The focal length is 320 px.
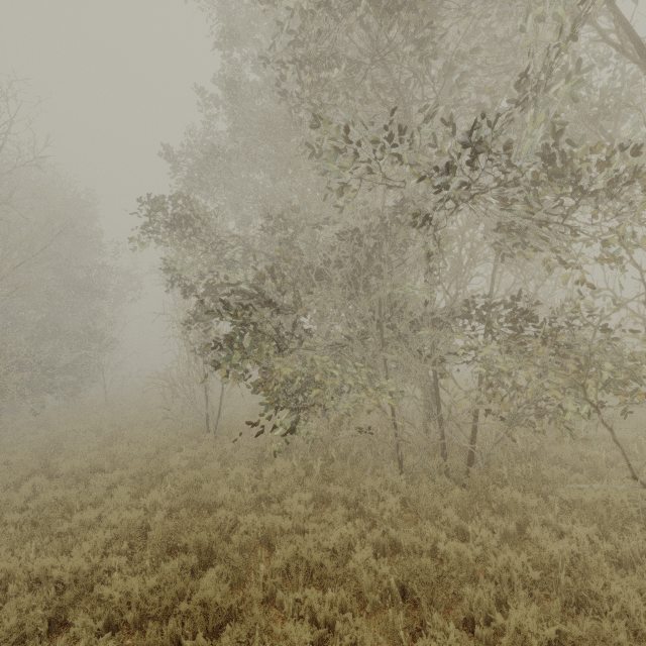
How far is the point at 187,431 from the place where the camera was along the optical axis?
1191cm

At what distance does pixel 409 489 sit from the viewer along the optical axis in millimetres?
6641

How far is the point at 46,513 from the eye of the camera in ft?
21.3

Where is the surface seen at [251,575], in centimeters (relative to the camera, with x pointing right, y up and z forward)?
(-112, -399, 510)

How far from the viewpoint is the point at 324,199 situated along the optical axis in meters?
5.83

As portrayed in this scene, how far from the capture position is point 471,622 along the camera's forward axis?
385 cm

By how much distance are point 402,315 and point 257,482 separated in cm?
527

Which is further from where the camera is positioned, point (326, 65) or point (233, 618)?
point (326, 65)

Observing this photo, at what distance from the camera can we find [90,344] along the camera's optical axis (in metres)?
19.9

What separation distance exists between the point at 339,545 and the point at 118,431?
11.5 metres

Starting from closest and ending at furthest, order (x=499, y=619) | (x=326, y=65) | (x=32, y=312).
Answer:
(x=499, y=619)
(x=326, y=65)
(x=32, y=312)

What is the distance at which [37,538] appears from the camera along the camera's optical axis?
597 cm

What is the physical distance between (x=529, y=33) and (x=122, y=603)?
31.1ft

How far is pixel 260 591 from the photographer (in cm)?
434

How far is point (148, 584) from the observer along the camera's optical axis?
172 inches

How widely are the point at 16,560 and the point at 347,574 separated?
541cm

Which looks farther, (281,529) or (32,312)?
(32,312)

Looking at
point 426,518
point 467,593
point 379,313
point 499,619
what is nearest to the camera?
point 499,619

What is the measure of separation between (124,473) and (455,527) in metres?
7.95

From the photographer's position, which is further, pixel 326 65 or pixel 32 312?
pixel 32 312

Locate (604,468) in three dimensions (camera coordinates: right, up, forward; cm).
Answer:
(551, -286, 633)

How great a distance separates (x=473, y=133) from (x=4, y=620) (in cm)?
768

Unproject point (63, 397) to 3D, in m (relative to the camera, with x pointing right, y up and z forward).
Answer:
(-17.00, -4.85, 21.12)
